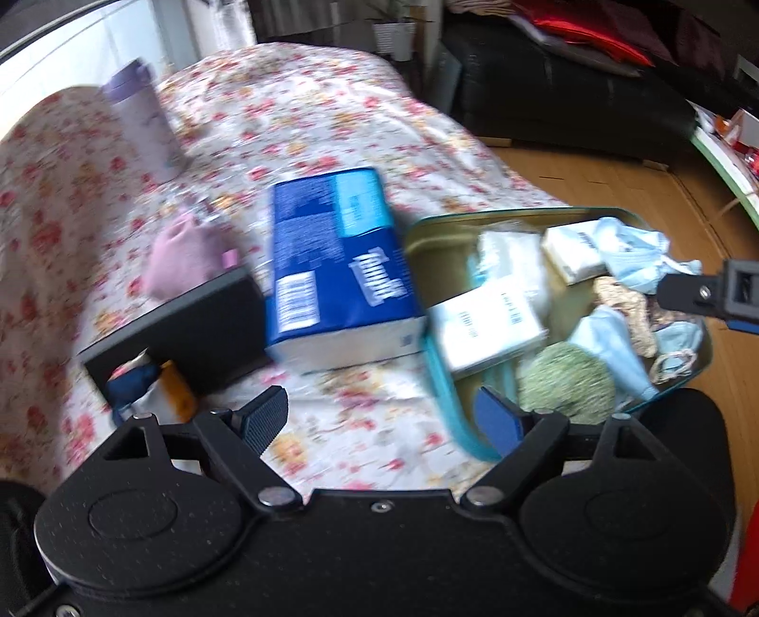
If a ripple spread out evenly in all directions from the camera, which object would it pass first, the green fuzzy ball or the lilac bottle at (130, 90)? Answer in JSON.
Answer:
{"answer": "the green fuzzy ball"}
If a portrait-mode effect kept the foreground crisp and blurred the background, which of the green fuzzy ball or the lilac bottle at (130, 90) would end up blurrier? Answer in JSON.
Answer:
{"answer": "the lilac bottle"}
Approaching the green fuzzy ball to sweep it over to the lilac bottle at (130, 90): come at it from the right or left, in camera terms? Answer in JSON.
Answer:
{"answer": "right"}
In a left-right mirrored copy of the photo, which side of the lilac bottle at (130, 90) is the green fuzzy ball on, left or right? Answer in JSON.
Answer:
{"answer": "left"}
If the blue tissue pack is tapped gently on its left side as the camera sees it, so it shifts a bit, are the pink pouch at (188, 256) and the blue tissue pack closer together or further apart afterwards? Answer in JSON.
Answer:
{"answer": "further apart"}
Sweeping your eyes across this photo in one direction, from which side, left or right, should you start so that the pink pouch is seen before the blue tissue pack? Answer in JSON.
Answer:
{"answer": "left"}
